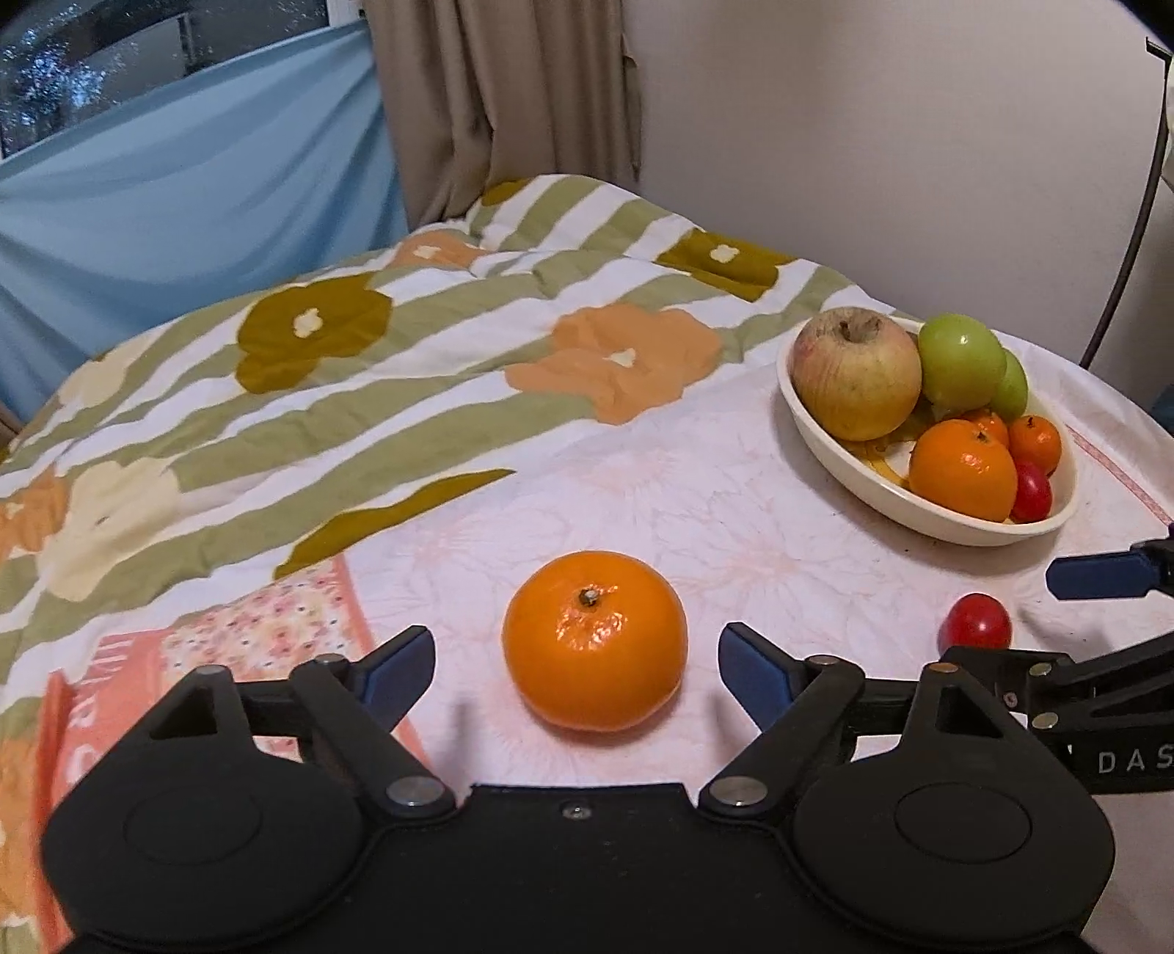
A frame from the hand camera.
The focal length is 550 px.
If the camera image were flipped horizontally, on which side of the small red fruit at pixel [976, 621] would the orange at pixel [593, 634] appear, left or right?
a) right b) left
a)
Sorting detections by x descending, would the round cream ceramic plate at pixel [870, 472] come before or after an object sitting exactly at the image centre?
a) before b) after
a)
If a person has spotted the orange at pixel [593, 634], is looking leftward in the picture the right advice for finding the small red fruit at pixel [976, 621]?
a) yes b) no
b)
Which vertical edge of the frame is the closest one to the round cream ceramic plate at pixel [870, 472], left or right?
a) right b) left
a)
